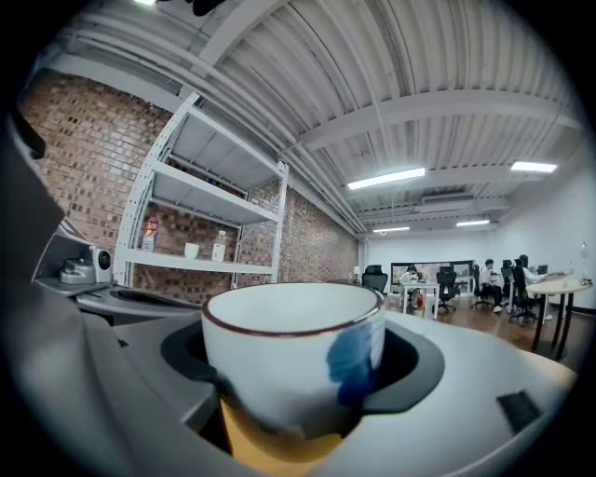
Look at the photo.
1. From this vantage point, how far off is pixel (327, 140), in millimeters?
Depth: 1487 mm.
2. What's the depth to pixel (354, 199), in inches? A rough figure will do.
I'd estimate 133 in.
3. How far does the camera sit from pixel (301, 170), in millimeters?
1960 mm.
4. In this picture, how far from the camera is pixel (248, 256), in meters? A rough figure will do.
Approximately 1.49 m.
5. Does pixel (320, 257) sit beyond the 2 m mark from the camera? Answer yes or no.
Yes.
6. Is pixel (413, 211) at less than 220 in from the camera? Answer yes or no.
Yes.
